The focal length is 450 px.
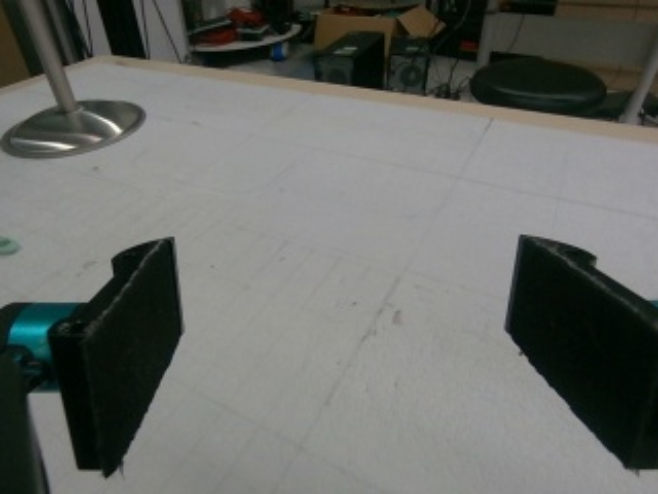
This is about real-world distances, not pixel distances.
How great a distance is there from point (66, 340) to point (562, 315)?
0.274 feet

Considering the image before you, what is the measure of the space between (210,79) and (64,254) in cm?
36.9

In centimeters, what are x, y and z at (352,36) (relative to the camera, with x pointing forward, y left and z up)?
(193.8, -9.9, 91.2)

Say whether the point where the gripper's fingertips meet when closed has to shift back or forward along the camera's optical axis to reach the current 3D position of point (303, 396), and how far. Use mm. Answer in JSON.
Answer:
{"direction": "forward", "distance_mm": 94}

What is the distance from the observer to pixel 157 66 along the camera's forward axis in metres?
0.64

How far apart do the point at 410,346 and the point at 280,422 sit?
0.08 metres

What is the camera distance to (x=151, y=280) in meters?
0.08

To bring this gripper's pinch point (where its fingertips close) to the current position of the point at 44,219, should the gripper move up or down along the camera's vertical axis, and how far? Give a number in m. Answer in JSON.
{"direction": "up", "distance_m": 0.028}

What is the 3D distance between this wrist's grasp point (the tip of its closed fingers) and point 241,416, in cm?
11.7

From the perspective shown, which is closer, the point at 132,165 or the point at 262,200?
the point at 262,200

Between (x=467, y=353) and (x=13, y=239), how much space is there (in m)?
0.31

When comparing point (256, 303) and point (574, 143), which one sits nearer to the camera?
point (256, 303)

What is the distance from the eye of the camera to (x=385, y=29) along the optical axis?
2439mm

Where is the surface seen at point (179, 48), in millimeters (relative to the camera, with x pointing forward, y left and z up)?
(2536, 870, 1156)

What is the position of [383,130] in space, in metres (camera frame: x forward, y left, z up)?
(0.437, -0.052, 0.112)

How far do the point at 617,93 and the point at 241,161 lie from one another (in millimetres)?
1874

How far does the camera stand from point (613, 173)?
0.36m

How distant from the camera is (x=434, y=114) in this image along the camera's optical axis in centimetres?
46.7

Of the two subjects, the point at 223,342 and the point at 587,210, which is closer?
the point at 223,342

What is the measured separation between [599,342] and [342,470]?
0.13m

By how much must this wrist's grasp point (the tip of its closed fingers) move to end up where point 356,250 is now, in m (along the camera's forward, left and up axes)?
(0.179, -0.016, 0.004)

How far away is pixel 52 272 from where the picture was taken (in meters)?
0.28

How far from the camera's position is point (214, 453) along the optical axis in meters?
0.18

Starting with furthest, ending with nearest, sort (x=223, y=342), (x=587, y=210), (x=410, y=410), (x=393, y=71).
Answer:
(x=393, y=71)
(x=587, y=210)
(x=223, y=342)
(x=410, y=410)

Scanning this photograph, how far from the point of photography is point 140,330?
7.7cm

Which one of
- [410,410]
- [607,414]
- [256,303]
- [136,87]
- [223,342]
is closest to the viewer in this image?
[607,414]

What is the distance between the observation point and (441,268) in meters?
0.28
